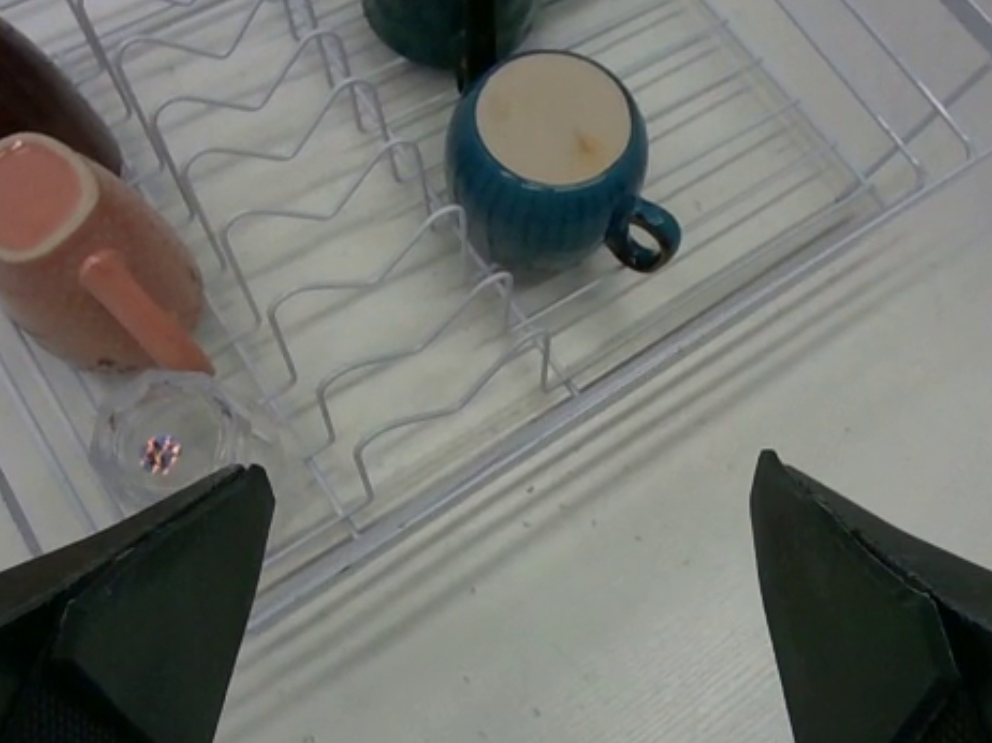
**If a strip of tape covers one side edge of the picture far enough to hide the pinkish mug at (74, 252) but not the navy mug at (546, 153), which edge is it on: right or left?
A: right B: left**
B

**Which side of the navy mug at (546, 153) is the inner side, facing the pinkish mug at (74, 252), in the image, right or left?
A: right B: left**
B

